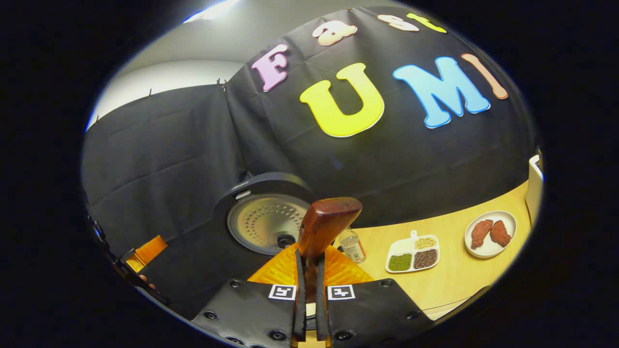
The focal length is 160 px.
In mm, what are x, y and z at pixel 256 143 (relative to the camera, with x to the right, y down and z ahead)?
(-313, -222, 843)

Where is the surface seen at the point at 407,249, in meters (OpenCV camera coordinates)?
(0.304, 0.256, 0.360)

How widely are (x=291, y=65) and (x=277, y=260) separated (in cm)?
91.5

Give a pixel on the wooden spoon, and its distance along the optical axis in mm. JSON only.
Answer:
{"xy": [329, 222], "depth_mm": 82}

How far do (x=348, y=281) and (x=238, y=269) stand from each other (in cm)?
87.2

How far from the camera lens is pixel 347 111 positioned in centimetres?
56.4

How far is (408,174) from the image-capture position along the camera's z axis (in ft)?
1.685

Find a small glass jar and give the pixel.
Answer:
(352, 245)

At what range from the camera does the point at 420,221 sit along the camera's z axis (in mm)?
474

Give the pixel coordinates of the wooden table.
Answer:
[459, 278]

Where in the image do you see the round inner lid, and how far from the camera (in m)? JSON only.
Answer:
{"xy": [263, 220], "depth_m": 0.272}

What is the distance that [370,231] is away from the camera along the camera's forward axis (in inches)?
23.17

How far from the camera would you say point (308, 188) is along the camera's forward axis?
24.6 cm

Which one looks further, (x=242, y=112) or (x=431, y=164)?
(x=242, y=112)

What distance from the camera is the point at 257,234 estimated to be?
0.929 feet

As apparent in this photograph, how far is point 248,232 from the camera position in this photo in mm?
276

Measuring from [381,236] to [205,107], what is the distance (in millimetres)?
1385

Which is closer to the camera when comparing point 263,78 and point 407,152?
point 407,152

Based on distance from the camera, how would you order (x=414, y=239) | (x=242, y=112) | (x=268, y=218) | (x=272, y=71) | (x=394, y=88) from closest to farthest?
1. (x=268, y=218)
2. (x=414, y=239)
3. (x=394, y=88)
4. (x=272, y=71)
5. (x=242, y=112)

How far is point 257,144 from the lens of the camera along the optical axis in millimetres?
842

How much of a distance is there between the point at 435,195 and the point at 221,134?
1234mm
